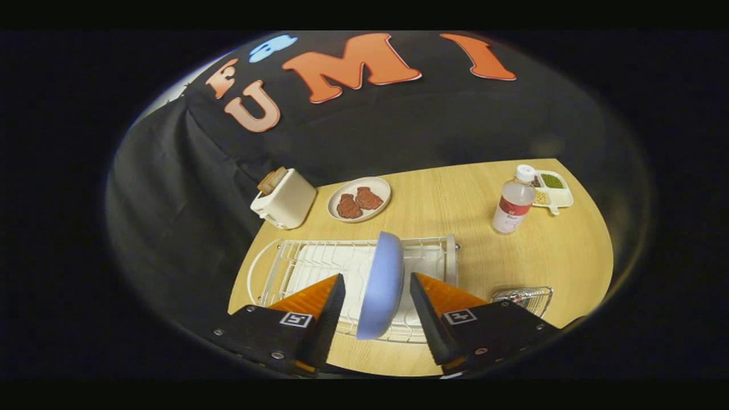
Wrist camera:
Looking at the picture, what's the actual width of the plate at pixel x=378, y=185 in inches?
~7.5 inches.
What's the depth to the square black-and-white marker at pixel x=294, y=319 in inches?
~2.8 inches.
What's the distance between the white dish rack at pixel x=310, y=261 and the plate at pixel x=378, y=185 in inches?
~11.9 inches.
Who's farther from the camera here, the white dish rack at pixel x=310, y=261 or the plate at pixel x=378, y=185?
The plate.
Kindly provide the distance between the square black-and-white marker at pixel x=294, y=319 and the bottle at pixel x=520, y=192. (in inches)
~12.3 inches.
